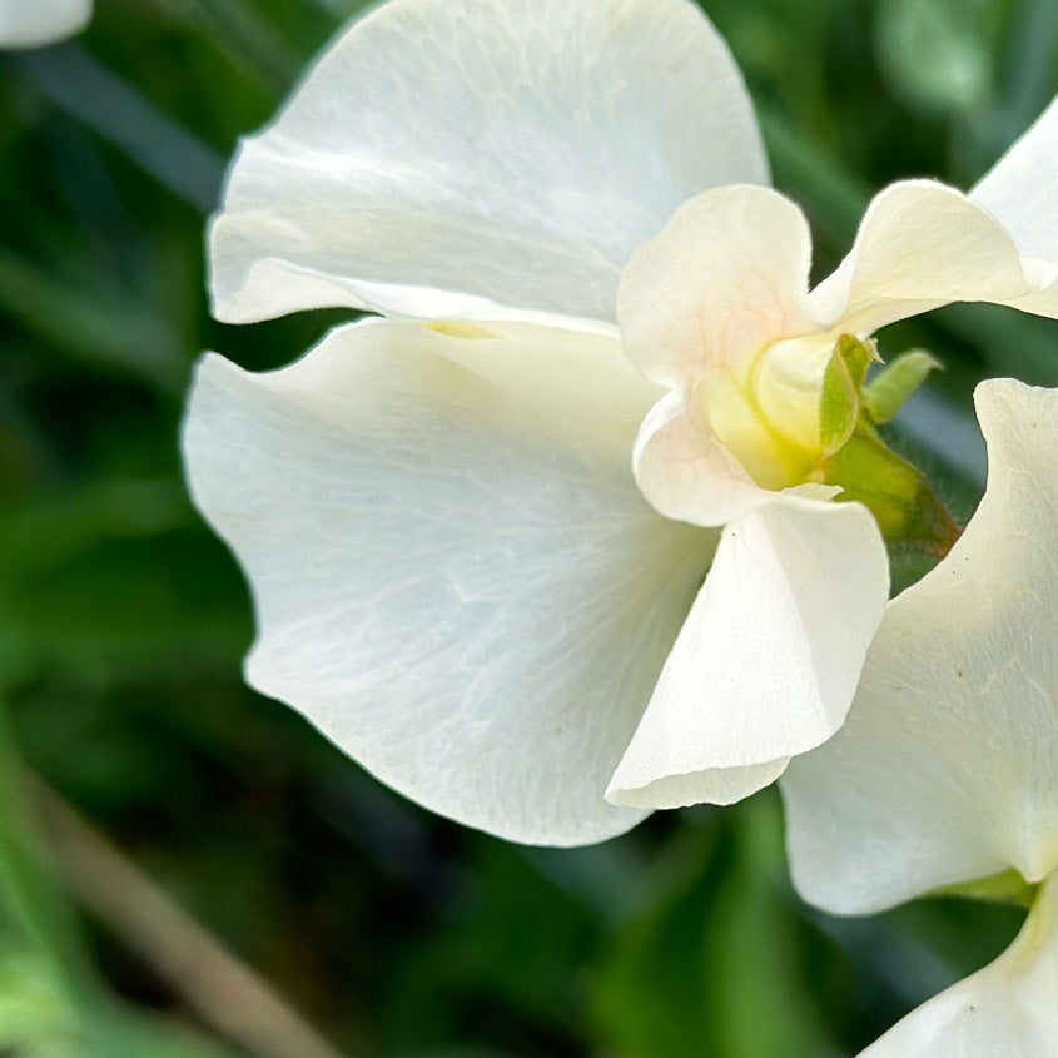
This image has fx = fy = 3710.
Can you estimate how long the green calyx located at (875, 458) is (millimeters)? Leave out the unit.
11
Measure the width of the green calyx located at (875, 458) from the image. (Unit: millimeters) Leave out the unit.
7
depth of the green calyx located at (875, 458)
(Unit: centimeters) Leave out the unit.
18.0
